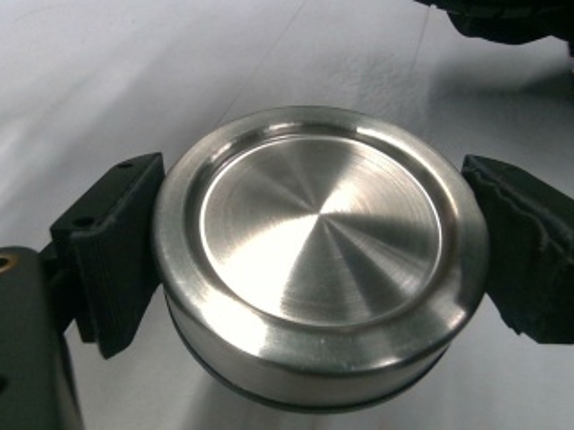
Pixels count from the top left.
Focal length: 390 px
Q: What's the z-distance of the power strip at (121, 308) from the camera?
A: not found
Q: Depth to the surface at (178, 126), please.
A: 208 mm
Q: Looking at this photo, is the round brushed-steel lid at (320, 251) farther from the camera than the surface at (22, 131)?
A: no
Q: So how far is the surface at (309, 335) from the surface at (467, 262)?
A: 37 mm
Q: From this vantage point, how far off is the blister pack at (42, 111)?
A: not found
